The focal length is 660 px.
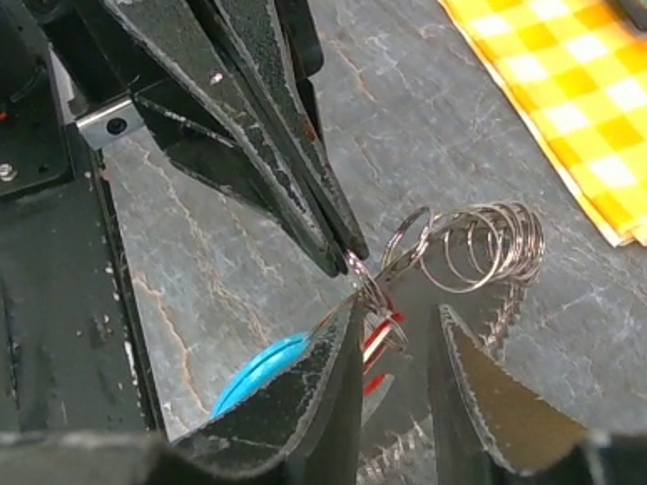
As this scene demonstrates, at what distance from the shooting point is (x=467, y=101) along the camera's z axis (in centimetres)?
44.1

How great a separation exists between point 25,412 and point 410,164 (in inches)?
10.15

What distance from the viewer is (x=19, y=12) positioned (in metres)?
0.510

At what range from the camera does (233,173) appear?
0.627 feet

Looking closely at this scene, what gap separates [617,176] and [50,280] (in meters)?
0.347

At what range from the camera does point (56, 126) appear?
17.70 inches

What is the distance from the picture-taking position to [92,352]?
37.5 cm

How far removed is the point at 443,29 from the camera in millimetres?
479

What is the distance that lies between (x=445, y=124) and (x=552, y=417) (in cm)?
36.8

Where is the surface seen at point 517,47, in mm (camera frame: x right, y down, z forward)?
(140, -141, 455)

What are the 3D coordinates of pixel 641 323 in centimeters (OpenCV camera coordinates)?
(17.7, 4.6, 34.7)

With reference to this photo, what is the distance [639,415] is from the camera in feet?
1.058

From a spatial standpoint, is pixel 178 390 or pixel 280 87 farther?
pixel 178 390

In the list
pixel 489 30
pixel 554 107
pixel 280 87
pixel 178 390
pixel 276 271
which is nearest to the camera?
pixel 280 87

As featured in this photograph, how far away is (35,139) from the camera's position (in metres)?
0.445

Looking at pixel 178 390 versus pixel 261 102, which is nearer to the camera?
pixel 261 102

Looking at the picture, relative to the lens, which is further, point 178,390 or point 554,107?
point 554,107

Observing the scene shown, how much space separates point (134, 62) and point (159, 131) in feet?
0.076

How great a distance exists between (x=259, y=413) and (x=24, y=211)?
15.08 inches

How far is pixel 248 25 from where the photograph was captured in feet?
0.509

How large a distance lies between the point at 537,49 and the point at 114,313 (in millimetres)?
331

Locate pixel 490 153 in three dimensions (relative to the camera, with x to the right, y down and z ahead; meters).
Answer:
(0.109, -0.059, 0.417)

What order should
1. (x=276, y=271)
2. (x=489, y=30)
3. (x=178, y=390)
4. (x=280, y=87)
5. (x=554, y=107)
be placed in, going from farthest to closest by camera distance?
(x=489, y=30) → (x=554, y=107) → (x=276, y=271) → (x=178, y=390) → (x=280, y=87)
